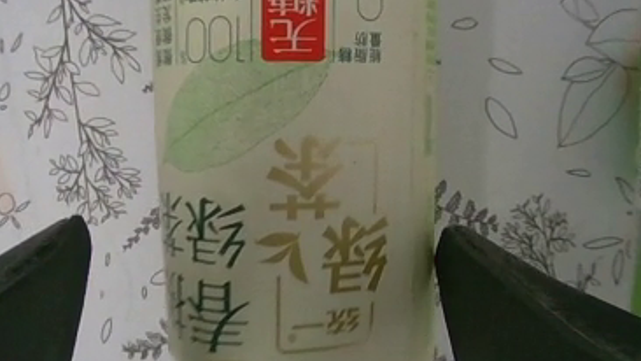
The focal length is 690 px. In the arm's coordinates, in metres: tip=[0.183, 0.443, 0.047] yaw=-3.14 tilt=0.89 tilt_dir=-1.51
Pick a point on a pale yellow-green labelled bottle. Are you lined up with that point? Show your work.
Pale yellow-green labelled bottle: at (295, 155)
Going straight down, the gripper lands at: (261, 240)
Error right in the picture: about 0.008 m
Error up in the picture: about 0.018 m
Picture right, in the arm's axes = (cos(yaw), sin(yaw)) = (cos(-3.14), sin(-3.14)) = (-1.000, -0.002)
Picture up, in the arm's axes = (-sin(yaw), cos(yaw)) = (0.002, -1.000)
Move = error right * picture right + error up * picture up = 0.008 * (-1.000, -0.002) + 0.018 * (0.002, -1.000) = (-0.008, -0.018) m
Goal = tip + move = (0.183, 0.443) + (-0.008, -0.018) = (0.175, 0.425) m
Distance to move = sqrt((-0.008)^2 + (-0.018)^2) = 0.01970 m
Lined up (within 0.02 m)? 0.01970 < 0.02, so yes
